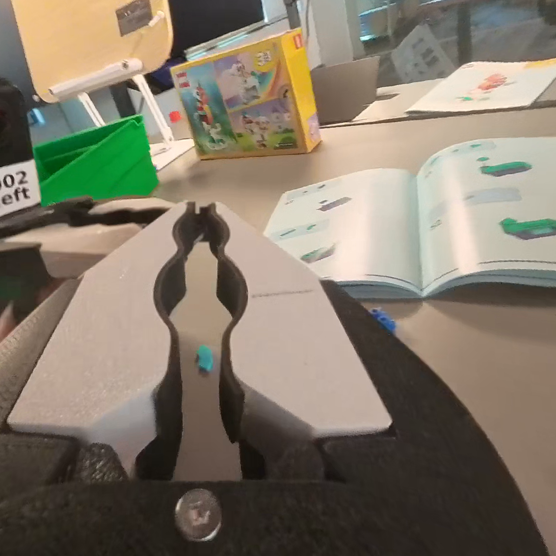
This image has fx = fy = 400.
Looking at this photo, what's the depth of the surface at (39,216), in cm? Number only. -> 19.9
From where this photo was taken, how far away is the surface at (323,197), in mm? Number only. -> 376
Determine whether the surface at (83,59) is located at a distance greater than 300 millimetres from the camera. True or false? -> True.
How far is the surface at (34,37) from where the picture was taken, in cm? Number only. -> 61.6
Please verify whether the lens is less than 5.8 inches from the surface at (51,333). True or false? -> True.
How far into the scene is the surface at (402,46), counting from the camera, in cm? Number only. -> 231.1
